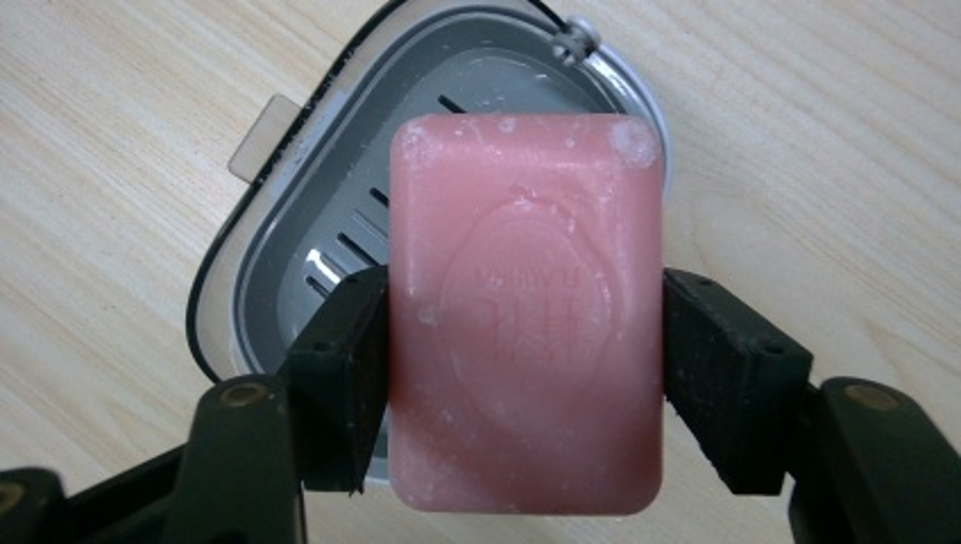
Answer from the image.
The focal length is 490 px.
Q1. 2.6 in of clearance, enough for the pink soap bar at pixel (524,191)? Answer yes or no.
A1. yes

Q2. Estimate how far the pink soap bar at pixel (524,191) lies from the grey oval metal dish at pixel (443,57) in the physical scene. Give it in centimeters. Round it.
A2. Roughly 7 cm.

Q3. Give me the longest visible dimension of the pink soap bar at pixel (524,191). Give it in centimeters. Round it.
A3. Roughly 7 cm at its longest.

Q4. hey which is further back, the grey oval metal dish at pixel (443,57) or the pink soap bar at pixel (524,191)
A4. The more distant is the grey oval metal dish.

